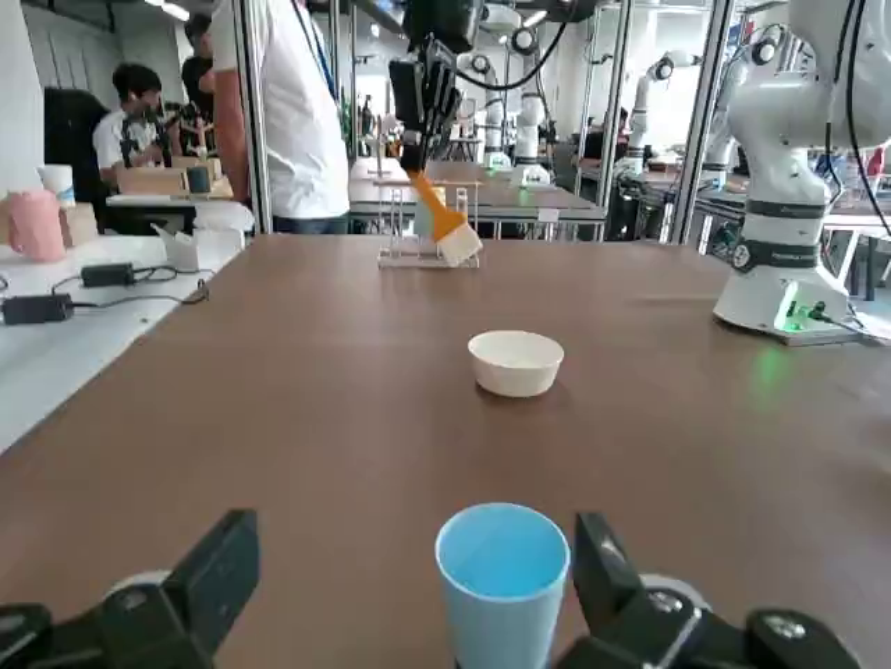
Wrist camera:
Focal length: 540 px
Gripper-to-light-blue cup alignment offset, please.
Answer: 4.0 cm to the right and 10.4 cm down.
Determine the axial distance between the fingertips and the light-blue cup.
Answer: About 16.9 cm.
